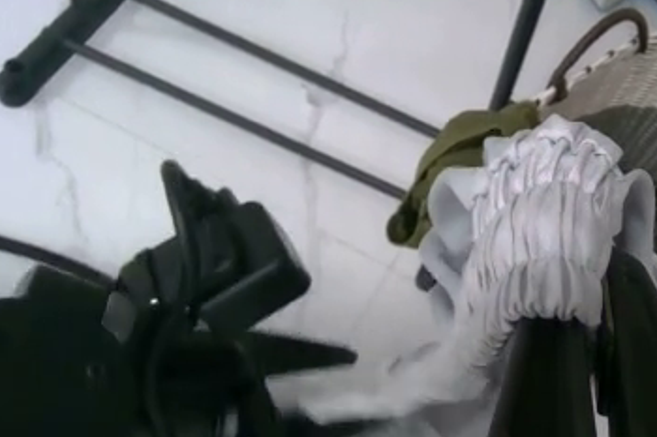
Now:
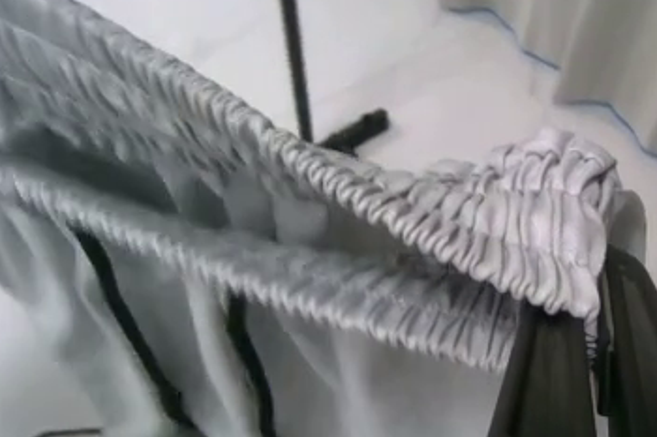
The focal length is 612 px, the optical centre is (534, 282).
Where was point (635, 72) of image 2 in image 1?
out of view
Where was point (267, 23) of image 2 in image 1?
out of view
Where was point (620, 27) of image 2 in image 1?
out of view
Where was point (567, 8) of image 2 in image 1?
out of view
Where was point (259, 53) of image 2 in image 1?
out of view
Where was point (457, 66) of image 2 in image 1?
out of view
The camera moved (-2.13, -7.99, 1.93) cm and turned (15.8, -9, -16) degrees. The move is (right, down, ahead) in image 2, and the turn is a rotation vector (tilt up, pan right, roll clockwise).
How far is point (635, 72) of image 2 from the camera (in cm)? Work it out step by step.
Same point in image 1: out of view, so can't triangulate
Depth: about 138.9 cm
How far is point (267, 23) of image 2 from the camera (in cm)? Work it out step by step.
Same point in image 1: out of view, so can't triangulate
Depth: about 143.0 cm
